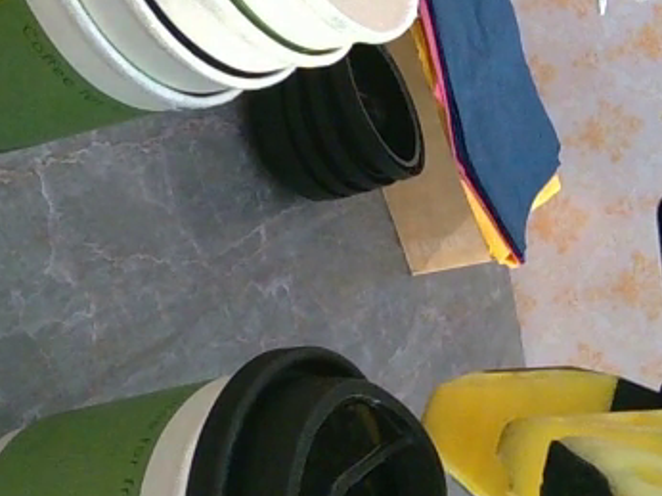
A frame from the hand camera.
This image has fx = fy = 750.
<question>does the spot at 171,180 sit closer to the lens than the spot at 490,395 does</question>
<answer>no</answer>
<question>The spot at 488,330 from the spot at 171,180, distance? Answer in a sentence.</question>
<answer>Taking depth into account, the spot at 488,330 and the spot at 171,180 are 0.363 m apart.</answer>
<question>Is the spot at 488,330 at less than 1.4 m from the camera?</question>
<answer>yes</answer>
